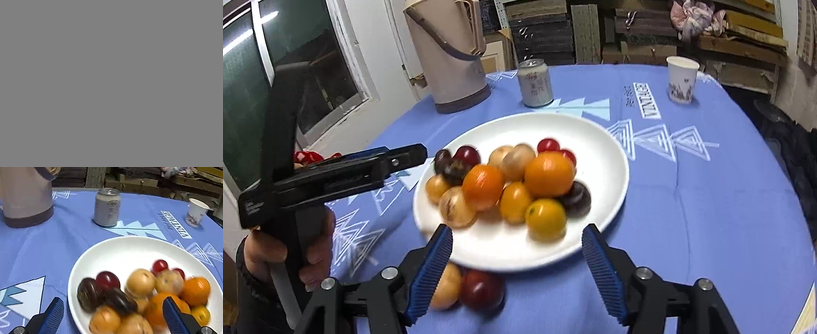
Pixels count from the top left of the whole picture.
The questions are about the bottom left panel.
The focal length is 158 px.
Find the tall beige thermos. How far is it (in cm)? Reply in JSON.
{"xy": [24, 168], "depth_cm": 27.5}
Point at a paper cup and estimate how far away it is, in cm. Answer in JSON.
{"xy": [196, 213], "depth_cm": 46.0}
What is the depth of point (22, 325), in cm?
18.3
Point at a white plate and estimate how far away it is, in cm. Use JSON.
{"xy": [113, 250], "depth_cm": 29.7}
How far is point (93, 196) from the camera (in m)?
0.549
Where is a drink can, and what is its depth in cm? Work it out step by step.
Position in the image: (107, 208)
Edges: (94, 206), (119, 209)
Span in pixels = sqrt((119 - 94)^2 + (209 - 206)^2) = 25 px
True span: about 6.2 cm
Depth = focal length * true span / span in pixels = 158 * 6.2 / 25 = 39.2 cm
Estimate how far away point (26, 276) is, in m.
0.249
